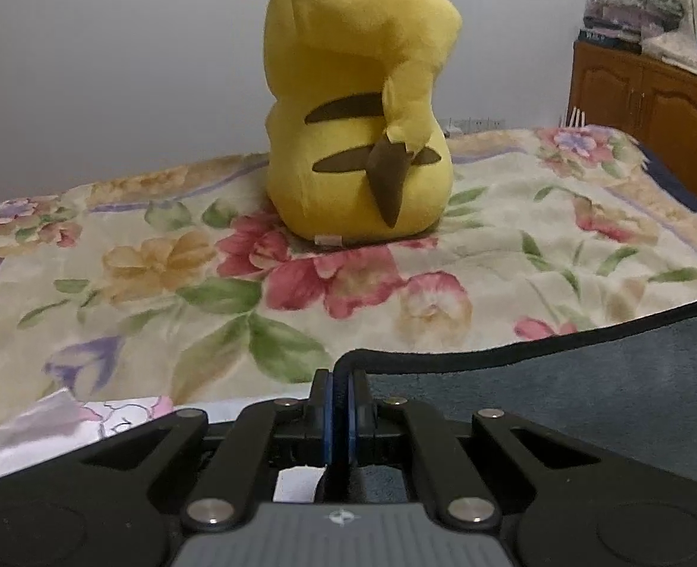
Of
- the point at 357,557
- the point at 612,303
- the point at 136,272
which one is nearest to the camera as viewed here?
the point at 357,557

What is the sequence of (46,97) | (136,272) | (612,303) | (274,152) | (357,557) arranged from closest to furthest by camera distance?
(357,557), (612,303), (136,272), (274,152), (46,97)

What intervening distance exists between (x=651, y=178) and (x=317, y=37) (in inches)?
29.33

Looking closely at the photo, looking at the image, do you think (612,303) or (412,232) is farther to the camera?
(412,232)

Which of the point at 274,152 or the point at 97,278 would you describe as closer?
the point at 97,278

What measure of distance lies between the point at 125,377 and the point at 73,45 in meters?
1.269

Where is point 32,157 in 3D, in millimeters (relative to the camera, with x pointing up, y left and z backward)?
(429, 1083, -1184)

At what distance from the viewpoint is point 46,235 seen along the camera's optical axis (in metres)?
0.519

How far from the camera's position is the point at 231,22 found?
3.838 ft

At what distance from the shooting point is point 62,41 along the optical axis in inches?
40.03

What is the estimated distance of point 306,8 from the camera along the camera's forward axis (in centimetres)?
37.2

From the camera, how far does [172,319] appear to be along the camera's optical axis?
0.408m

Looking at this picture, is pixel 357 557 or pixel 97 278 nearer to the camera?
pixel 357 557

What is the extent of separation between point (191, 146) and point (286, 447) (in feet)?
4.740

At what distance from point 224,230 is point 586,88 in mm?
1651

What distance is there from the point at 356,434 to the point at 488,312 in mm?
354

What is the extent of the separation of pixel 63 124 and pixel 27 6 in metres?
0.446

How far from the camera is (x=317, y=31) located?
38.8 cm

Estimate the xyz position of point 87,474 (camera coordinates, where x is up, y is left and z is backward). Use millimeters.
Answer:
(-34, 46, -62)

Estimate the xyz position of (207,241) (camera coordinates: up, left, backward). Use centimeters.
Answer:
(5.2, 17.6, -53.2)

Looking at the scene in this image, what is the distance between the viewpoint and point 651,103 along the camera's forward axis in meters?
1.194

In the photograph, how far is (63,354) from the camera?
359 millimetres

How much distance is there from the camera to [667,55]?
107.1cm
